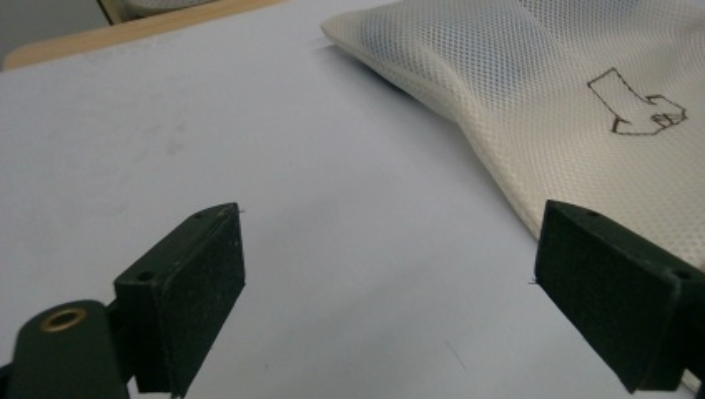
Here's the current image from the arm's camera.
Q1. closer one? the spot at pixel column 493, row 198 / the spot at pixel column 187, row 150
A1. The spot at pixel column 493, row 198, by the look of it.

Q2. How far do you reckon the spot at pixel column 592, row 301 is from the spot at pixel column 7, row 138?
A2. 356 millimetres

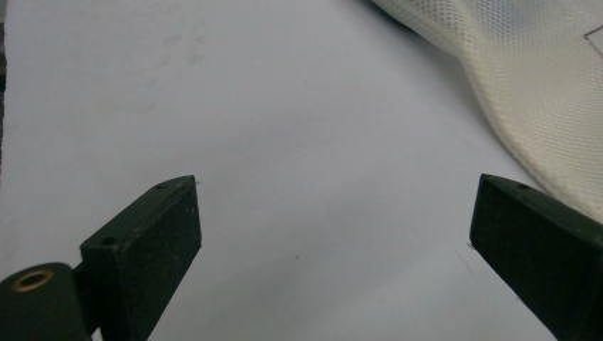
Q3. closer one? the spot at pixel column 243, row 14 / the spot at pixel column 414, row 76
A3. The spot at pixel column 414, row 76, by the look of it.

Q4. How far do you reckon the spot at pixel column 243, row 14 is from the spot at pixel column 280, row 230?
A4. 194 millimetres

